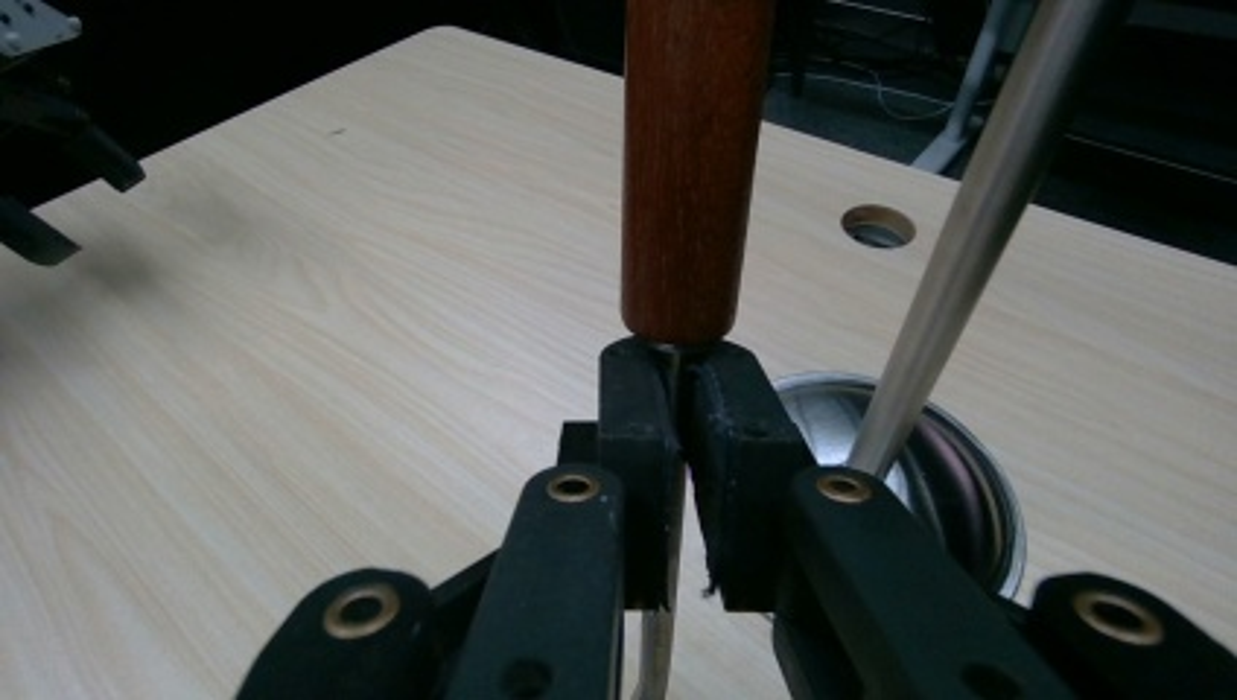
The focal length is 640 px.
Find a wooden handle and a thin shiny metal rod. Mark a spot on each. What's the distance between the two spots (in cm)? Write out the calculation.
Wooden handle: at (698, 39), depth: about 7.4 cm
Thin shiny metal rod: at (1045, 97), depth: about 15.1 cm
Offset across the image: about 9.6 cm
Depth offset = 15.1 - 7.4 = 7.7 cm
Straight-line distance = sqrt(offset across the image^2 + depth offset^2) = sqrt(9.6^2 + 7.7^2) = 12.3 cm
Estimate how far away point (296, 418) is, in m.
0.349
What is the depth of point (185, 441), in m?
0.341
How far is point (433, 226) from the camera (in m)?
0.462
